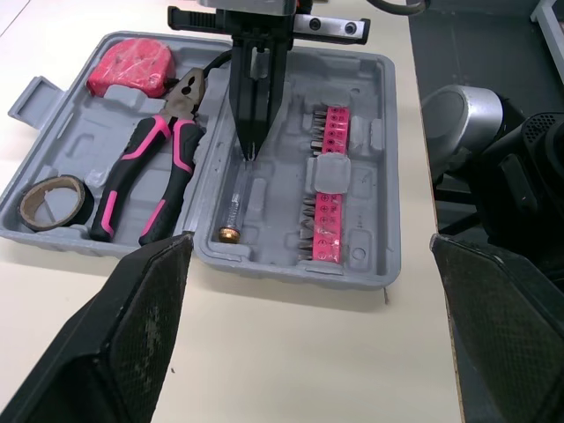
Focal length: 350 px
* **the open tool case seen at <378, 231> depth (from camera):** 21.7 cm.
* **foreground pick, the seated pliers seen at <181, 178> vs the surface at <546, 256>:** The seated pliers seen at <181, 178>.
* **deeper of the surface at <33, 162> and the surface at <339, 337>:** The surface at <33, 162>.
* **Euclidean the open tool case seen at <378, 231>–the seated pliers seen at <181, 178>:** 13.0 cm.
